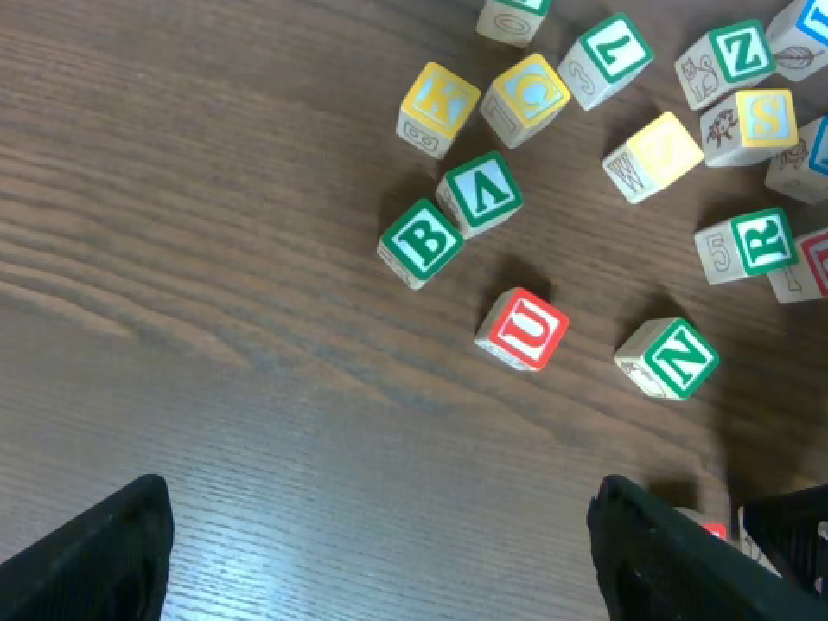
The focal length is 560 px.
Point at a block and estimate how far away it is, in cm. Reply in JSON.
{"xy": [609, 57], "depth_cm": 28.0}
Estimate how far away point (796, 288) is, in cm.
28.9
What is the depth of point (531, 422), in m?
0.291
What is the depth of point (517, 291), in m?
0.267
